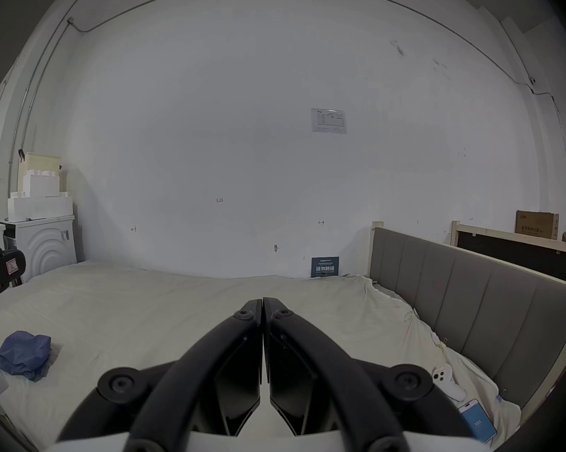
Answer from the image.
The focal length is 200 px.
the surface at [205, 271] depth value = 46.5 inches
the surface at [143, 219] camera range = 44.2 inches
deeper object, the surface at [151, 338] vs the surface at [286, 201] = The surface at [286, 201]
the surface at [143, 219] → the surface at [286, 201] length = 37.7 inches
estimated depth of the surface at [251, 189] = 45.2 inches
